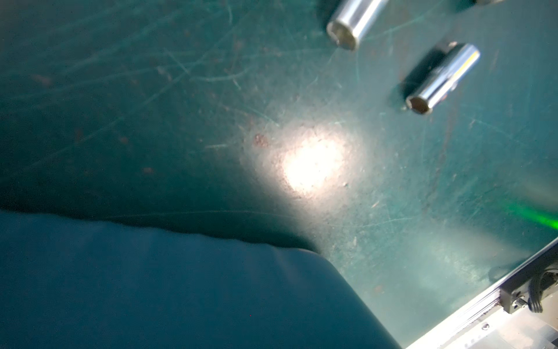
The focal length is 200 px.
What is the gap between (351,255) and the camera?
125mm

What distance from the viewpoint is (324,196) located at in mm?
98

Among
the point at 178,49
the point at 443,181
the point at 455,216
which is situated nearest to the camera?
the point at 178,49

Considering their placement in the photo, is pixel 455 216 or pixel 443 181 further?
pixel 455 216

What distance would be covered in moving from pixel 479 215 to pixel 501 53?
0.11 metres

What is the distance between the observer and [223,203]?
85mm

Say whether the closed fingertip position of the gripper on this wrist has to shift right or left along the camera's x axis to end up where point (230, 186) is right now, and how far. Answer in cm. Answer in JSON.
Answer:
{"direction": "left", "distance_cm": 2.0}

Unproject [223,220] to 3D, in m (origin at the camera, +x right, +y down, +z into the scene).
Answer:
(-0.024, 0.017, 0.089)

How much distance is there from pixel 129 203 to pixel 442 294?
27.1cm

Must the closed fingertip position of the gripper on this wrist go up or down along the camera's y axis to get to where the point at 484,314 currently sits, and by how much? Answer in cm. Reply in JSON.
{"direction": "down", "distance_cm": 11.2}

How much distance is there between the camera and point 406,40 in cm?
7.5

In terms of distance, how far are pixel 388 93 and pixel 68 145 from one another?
11.8 cm

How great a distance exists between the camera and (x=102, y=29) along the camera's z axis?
0.05 m

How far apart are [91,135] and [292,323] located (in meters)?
0.09

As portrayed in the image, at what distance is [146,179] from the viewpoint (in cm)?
7.2

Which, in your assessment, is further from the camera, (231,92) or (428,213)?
(428,213)

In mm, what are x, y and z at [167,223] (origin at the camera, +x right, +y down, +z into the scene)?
(-46, 17, 82)

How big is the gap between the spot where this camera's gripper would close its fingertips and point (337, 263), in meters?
0.05

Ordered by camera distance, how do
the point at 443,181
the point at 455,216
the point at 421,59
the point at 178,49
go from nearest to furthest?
the point at 178,49 < the point at 421,59 < the point at 443,181 < the point at 455,216

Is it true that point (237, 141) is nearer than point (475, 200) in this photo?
Yes

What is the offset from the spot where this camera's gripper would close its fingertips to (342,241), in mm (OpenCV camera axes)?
(39, -16, 22)

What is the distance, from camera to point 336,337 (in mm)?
65

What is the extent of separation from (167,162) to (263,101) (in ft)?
0.13

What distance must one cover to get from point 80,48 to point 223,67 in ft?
0.12

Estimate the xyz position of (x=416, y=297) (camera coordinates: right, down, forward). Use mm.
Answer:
(129, 102, 180)

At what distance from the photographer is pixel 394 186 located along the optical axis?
0.358 ft

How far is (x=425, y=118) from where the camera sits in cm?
9.4
